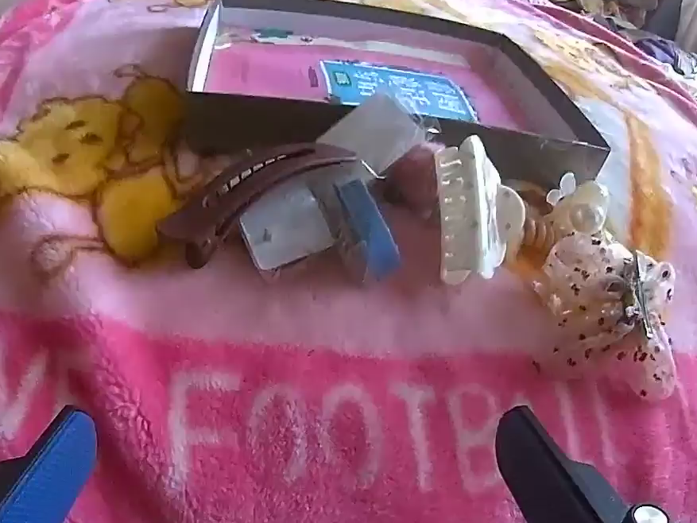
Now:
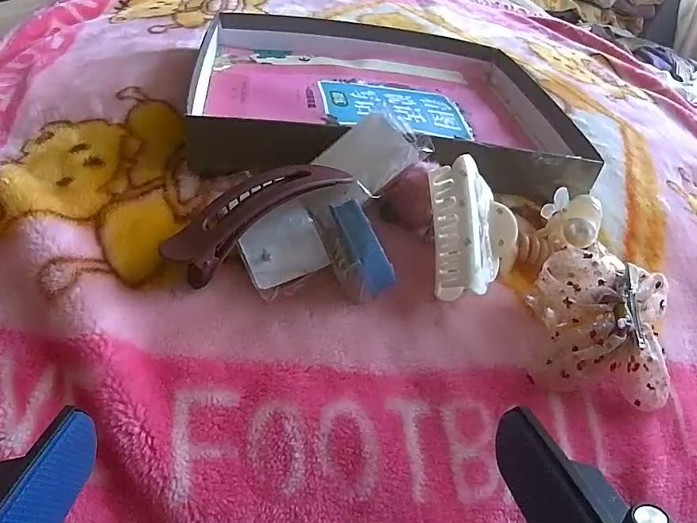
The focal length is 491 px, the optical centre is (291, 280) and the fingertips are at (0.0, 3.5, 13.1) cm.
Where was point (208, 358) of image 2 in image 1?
[207, 339]
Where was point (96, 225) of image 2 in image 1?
[92, 202]
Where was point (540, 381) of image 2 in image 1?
[547, 368]
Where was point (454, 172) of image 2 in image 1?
[461, 154]
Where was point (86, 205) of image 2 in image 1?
[82, 182]
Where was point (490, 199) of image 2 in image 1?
[497, 182]
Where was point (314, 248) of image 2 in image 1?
[317, 228]
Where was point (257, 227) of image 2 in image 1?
[259, 206]
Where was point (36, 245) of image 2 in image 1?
[30, 223]
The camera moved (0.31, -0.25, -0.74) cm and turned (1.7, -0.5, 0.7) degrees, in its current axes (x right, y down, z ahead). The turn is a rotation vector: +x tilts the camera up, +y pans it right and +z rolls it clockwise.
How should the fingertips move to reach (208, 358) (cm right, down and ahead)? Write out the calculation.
In image 1: (207, 339)
Lens distortion: small
Corrected for the turn = (207, 339) rotated by (-1.7, 0.5, -0.7) degrees = (212, 355)
Disparity in x = 212 - 208 = 4 px, too small to triangulate
Estimated depth ≈ 21.7 cm
Right of the camera = (x - centre x) × depth / focal length = (208 - 291) × 21.7 / 491 = -3.7 cm
Down from the camera = (y - centre y) × depth / focal length = (358 - 280) × 21.7 / 491 = 3.4 cm
From the fingertips = (right, down, depth) - fingertips = (-3.7, 3.4, 21.7) - (0.0, 3.5, 13.1) = (-3.7, -0.1, 8.6) cm
Would the fingertips close on that exact spot? no
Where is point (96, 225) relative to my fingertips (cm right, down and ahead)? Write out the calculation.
In image 1: (92, 202)
Lens distortion: too large to triangulate
Estimated depth ≈ 25.4 cm
Right of the camera ≈ -10.7 cm
Down from the camera ≈ -3.0 cm
From the fingertips = (right, down, depth) - fingertips = (-10.7, -3.0, 25.4) - (0.0, 3.5, 13.1) = (-10.7, -6.5, 12.3) cm
Would the fingertips close on that exact spot? no
